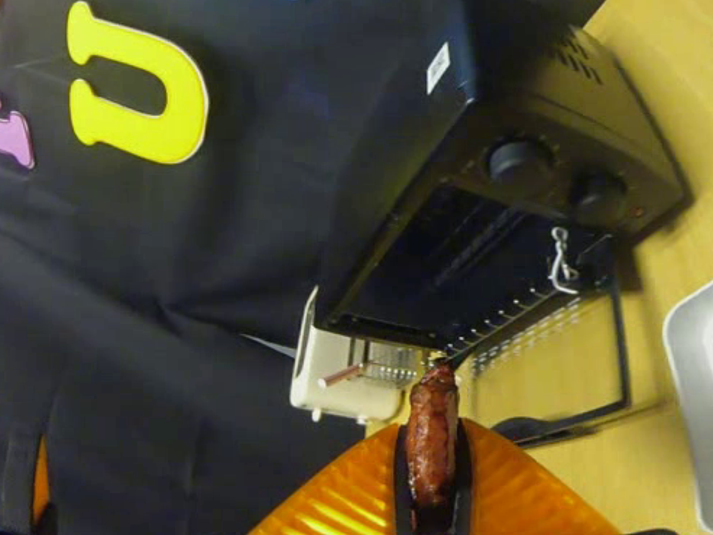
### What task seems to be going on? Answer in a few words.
Moving a sausage at a toaster oven

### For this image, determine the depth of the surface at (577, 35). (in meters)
0.324

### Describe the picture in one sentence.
A gripper with orange fingers holds a browned sausage near an open black toaster oven on a wooden surface, with a dark cloth and a yellow letter U behind.

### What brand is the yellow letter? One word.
Unknown

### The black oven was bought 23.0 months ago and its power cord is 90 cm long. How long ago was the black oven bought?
The black oven was bought 23.0 months ago.

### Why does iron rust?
Iron rusts because it reacts with oxygen and water to form iron oxides.

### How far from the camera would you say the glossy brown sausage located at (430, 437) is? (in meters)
0.107

